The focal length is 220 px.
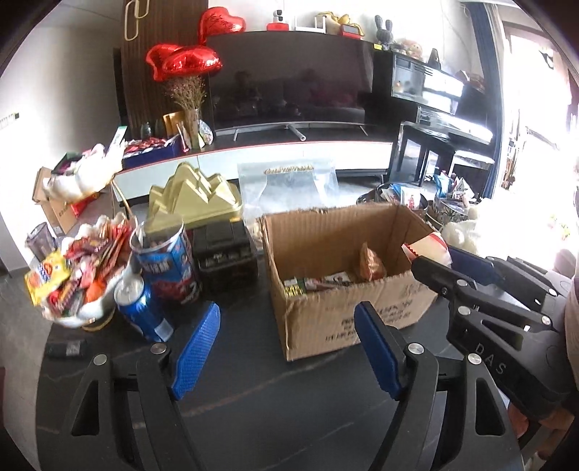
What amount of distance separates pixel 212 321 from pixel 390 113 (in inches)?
69.33

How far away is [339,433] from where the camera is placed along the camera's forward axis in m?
0.21

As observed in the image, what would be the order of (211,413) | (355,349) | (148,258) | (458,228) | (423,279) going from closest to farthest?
(423,279)
(211,413)
(148,258)
(355,349)
(458,228)

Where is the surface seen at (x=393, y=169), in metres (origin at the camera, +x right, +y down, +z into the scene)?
(0.820, -0.593, 1.491)

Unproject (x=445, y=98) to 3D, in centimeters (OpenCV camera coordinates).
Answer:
(139.9, -130.7, 124.6)

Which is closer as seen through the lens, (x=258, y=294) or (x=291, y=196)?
(x=258, y=294)

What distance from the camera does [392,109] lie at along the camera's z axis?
49.85 inches

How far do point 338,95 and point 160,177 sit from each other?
1.36 metres

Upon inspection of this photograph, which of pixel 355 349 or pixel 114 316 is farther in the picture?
pixel 114 316

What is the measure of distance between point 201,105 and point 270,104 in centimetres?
47.8

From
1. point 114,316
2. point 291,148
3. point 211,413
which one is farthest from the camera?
point 291,148

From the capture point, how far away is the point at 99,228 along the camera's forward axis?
369 millimetres

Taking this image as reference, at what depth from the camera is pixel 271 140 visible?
1.28m

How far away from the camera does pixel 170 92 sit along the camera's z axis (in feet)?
3.35

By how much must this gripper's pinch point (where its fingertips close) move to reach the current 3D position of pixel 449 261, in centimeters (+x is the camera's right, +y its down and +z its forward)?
(12.4, -2.4, 0.5)

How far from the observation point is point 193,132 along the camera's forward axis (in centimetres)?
119.4

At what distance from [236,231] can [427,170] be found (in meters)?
2.00

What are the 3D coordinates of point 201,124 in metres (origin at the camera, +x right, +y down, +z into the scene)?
(-0.555, -0.798, 1.218)

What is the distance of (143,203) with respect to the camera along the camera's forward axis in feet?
4.15

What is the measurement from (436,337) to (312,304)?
277 millimetres

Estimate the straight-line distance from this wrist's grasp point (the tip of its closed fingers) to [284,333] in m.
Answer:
0.13

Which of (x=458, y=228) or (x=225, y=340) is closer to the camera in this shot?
(x=225, y=340)

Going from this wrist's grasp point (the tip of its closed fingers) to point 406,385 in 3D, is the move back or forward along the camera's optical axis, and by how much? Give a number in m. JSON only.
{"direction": "back", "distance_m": 0.071}

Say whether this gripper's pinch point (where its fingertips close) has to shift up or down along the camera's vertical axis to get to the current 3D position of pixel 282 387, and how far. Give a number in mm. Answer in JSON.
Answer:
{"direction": "down", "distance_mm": 160}

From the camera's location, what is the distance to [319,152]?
131.0cm

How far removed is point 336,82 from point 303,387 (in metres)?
1.73

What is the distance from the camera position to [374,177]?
1.71 m
